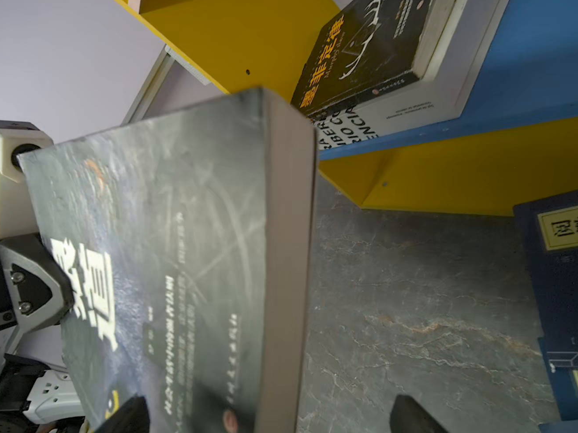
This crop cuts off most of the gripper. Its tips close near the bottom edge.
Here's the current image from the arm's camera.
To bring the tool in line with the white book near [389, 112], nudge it right.
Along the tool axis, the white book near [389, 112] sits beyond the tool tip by nine inches.
